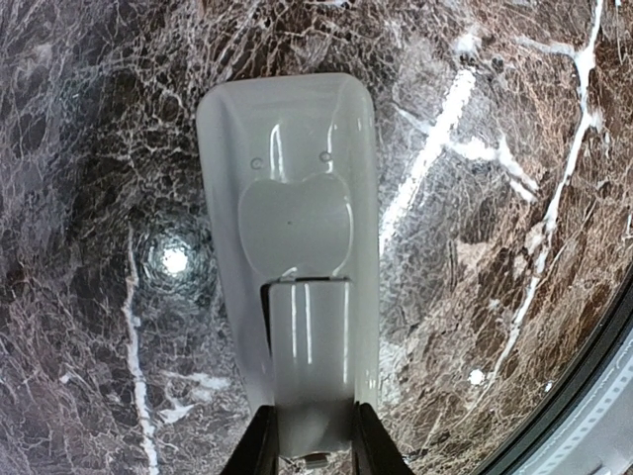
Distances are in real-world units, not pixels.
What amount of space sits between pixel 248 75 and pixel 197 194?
4.1cm

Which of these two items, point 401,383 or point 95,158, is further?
point 401,383

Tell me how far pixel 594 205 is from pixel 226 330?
0.580ft

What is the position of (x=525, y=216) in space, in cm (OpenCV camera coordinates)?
(9.0, -0.9, 12.0)

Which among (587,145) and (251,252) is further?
(587,145)

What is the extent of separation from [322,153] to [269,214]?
0.067 ft

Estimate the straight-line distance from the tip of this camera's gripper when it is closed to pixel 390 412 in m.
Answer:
0.070

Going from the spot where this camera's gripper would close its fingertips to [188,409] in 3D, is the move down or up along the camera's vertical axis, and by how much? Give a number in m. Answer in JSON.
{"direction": "down", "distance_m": 0.022}

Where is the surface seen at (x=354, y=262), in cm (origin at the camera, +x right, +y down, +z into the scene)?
(1.3, 0.7, 9.5)

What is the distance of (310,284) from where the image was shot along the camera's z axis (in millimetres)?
89

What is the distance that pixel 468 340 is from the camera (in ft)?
0.447

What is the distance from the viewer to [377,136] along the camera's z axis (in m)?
0.104

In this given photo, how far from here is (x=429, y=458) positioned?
0.542ft

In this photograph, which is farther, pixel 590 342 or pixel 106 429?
pixel 590 342

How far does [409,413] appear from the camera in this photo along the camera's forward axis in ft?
0.483

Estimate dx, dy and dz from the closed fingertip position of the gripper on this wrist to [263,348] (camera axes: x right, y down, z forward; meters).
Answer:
(-0.016, -0.021, 0.005)

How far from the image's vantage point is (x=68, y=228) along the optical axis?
0.101 metres

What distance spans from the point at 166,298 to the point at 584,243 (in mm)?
189

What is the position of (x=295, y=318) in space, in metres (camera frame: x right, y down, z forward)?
(-0.003, 0.021, 0.089)

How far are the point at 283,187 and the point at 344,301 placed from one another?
1.35 inches

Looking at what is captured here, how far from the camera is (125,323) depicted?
0.378ft

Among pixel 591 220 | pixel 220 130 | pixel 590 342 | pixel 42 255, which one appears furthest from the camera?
pixel 590 342

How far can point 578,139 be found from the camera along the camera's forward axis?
11.2 centimetres

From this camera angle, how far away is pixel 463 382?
14.5 cm

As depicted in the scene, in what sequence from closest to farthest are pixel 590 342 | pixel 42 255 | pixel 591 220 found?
1. pixel 42 255
2. pixel 591 220
3. pixel 590 342

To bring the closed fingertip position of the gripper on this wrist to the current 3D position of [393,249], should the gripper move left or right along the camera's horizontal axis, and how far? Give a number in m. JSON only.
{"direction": "right", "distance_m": 0.028}

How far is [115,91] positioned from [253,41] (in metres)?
0.047
